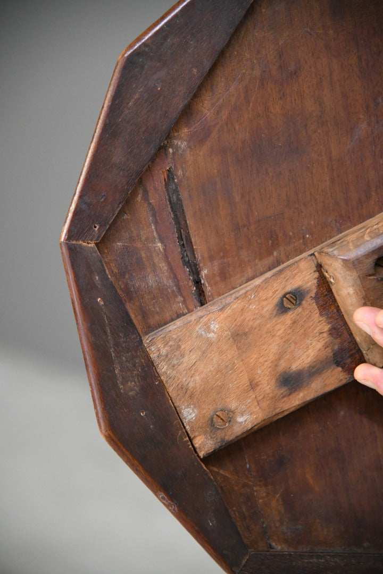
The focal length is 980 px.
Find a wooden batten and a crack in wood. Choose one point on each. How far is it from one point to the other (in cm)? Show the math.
Wooden batten: at (251, 355), depth ≈ 58.2 cm
Crack in wood: at (183, 234), depth ≈ 57.8 cm
Gap across the image ≈ 8.2 cm
Depth gap = 58.2 - 57.8 = 0.4 cm
Straight-line distance = √(gap across the image² + depth gap²) = √(8.2² + 0.4²) = 8.2 cm
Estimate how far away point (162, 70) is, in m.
0.546
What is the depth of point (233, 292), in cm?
58.2
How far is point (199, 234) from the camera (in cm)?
57.9
